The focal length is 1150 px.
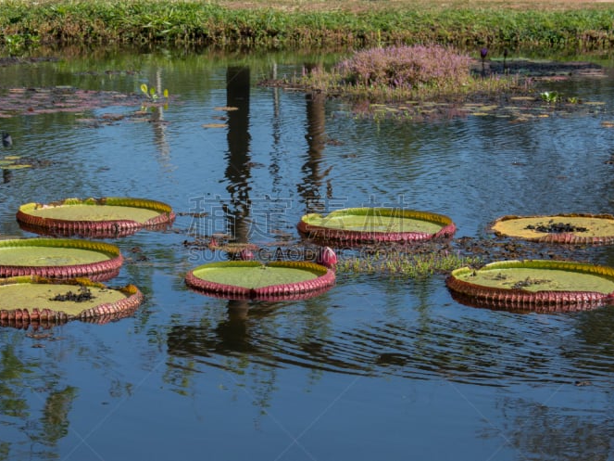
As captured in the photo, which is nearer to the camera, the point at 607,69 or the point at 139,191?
the point at 139,191

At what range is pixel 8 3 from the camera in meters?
41.5

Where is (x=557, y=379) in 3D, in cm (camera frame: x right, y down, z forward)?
(182, 108, 840)

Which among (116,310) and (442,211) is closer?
(116,310)

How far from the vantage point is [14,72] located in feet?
93.5

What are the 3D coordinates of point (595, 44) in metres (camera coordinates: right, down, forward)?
(9.40, -6.04, 37.74)

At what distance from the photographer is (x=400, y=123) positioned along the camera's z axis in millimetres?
20311

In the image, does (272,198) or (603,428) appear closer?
(603,428)

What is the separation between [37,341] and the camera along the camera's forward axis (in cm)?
922

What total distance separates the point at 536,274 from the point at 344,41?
91.4 ft

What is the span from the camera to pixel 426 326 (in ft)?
31.6

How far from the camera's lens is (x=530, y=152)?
17.6 meters

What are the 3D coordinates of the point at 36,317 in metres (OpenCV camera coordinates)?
(-2.26, 0.73, 9.62)

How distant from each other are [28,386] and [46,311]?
1.46 m

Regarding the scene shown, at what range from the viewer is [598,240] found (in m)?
12.1

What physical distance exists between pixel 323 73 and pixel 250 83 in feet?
5.68

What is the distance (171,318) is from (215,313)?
15.3 inches

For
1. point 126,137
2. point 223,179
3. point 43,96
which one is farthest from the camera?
point 43,96

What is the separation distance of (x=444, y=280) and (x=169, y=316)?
2.74 m

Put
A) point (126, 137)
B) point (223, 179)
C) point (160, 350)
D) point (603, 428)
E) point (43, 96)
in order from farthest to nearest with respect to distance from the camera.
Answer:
point (43, 96) → point (126, 137) → point (223, 179) → point (160, 350) → point (603, 428)

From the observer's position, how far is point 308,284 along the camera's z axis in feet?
34.6

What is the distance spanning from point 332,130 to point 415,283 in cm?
912

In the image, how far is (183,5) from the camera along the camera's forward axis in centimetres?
4043
